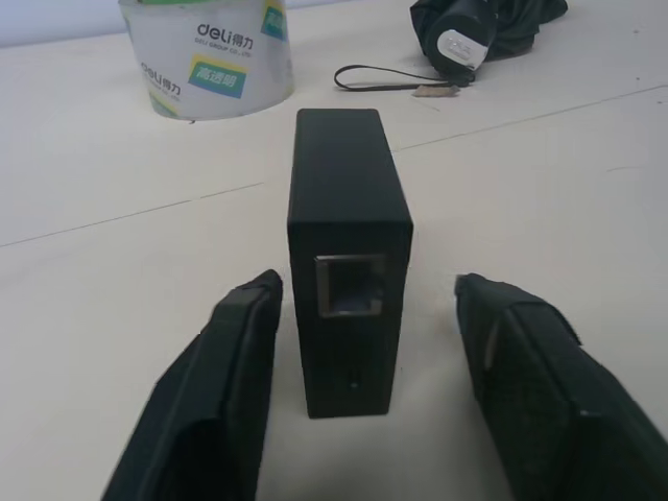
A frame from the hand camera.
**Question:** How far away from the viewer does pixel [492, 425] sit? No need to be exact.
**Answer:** 82mm

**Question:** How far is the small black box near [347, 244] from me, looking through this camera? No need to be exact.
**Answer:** 73mm

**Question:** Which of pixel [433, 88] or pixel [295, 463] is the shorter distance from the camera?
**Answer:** pixel [295, 463]

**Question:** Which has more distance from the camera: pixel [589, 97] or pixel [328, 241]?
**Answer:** pixel [589, 97]

